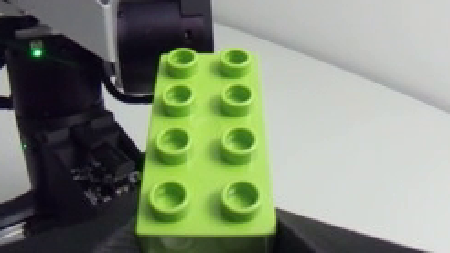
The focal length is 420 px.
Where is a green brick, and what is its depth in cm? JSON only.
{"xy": [205, 219], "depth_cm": 9.6}
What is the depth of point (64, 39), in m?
0.21
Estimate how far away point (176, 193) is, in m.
0.10
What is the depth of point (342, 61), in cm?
78.3
